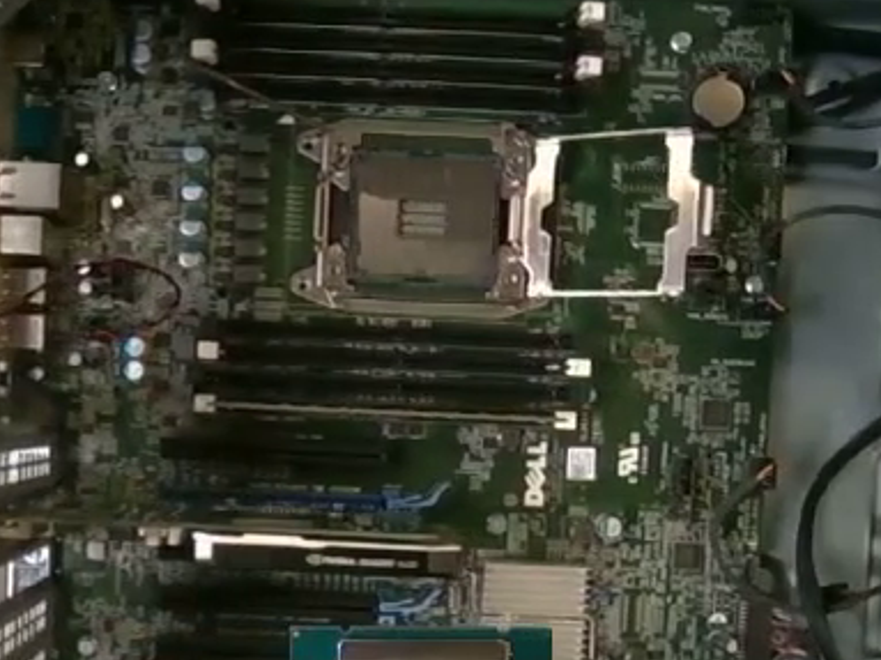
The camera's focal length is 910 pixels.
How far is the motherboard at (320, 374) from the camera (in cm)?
36.5
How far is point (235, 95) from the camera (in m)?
0.359
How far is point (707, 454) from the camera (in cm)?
36.7
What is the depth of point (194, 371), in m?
0.361
